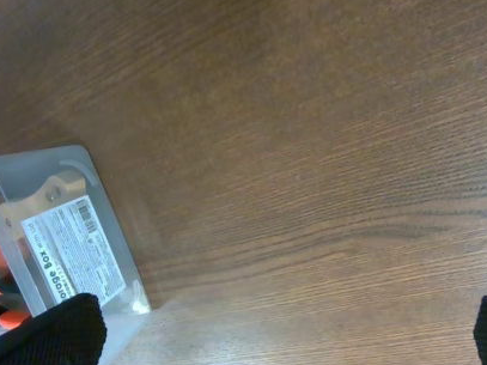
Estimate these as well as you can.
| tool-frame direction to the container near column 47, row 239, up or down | down |
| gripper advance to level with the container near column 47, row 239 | 14 cm |
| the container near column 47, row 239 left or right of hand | left |
